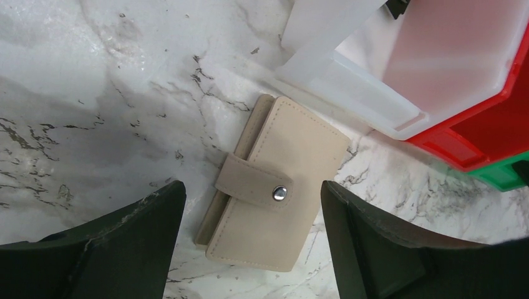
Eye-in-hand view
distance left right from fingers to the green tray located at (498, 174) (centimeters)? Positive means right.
+25.5

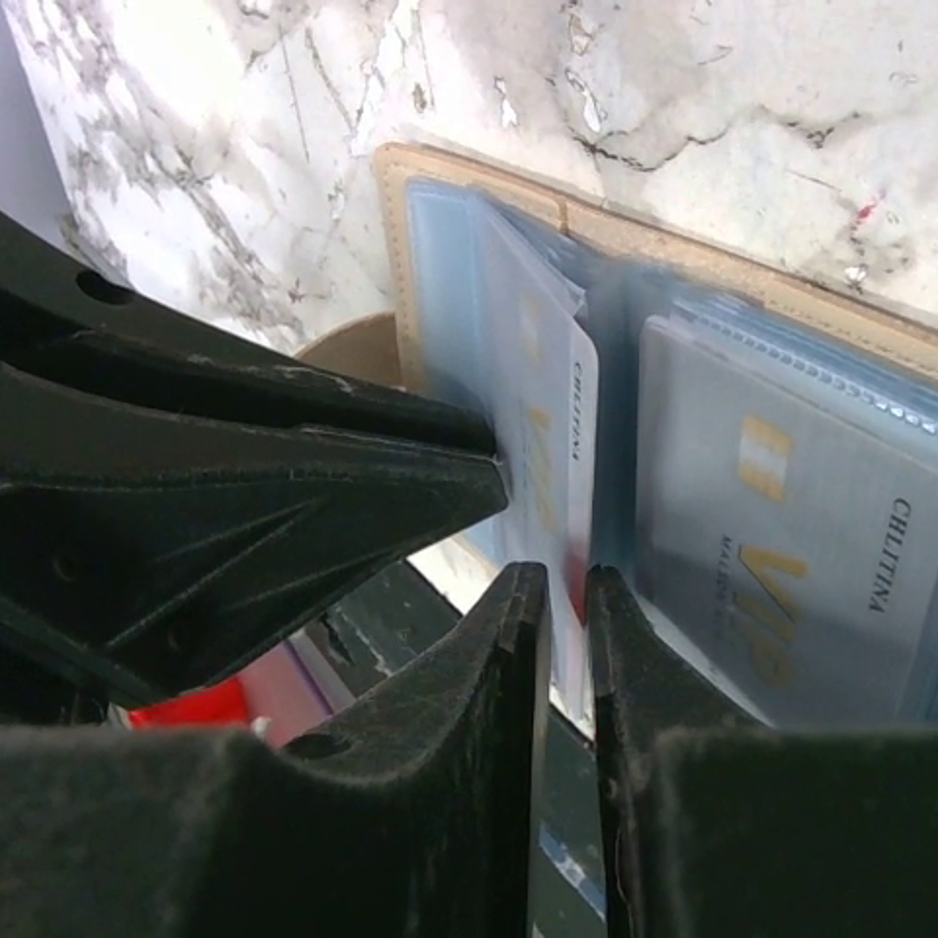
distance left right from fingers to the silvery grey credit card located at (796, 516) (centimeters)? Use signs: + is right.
+3.2

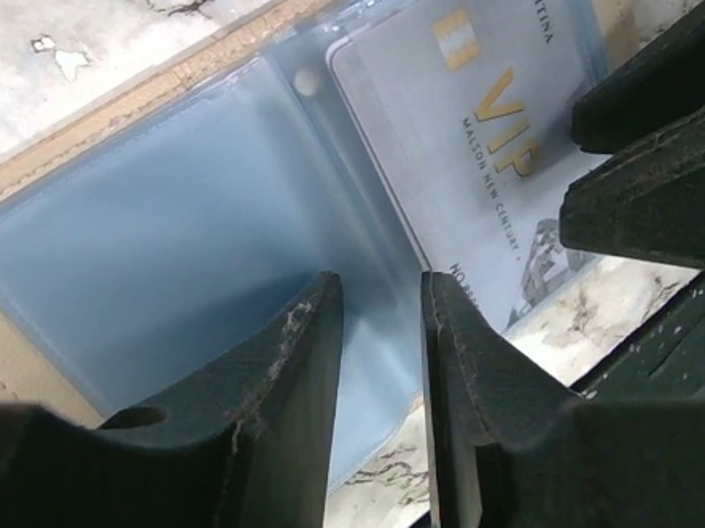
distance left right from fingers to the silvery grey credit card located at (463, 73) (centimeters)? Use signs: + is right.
+1.7

